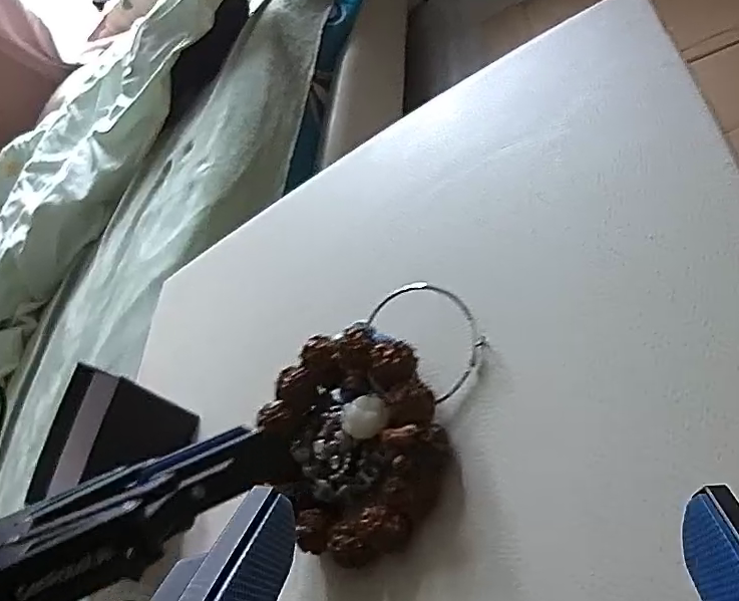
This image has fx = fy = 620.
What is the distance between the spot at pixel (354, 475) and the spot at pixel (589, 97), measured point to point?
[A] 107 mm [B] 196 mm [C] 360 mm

B

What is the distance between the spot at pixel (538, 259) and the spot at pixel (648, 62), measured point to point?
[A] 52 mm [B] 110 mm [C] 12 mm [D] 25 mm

B

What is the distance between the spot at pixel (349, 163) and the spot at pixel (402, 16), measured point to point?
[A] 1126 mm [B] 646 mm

A

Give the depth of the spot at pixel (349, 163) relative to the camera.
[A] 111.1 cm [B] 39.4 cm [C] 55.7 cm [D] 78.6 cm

B

